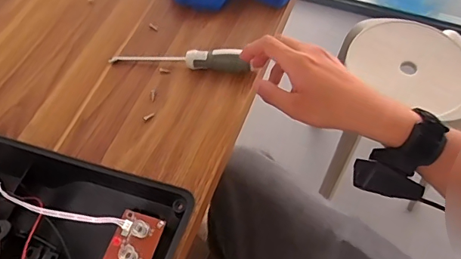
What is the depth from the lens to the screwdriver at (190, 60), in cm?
52.6
